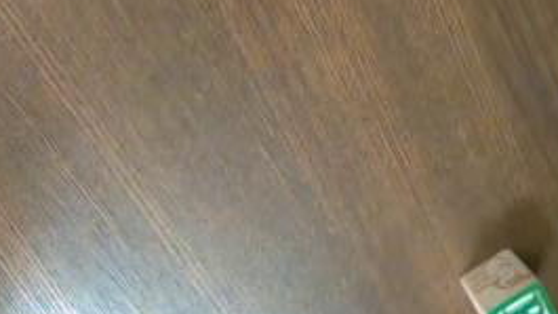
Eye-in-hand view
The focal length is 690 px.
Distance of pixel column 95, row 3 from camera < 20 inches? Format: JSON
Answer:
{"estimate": true}
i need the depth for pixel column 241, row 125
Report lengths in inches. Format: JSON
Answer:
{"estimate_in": 11.8}
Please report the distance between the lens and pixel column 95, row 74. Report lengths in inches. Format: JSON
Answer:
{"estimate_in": 11.1}
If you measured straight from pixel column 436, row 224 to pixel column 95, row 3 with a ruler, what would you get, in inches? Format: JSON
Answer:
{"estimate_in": 7.4}
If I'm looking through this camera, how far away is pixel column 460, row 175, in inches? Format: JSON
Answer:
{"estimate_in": 12.9}
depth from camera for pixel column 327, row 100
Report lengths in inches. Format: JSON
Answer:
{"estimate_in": 11.9}
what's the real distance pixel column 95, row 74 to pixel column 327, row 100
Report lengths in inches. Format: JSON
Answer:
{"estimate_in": 3.9}
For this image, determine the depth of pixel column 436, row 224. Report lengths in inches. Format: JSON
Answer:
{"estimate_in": 13.2}
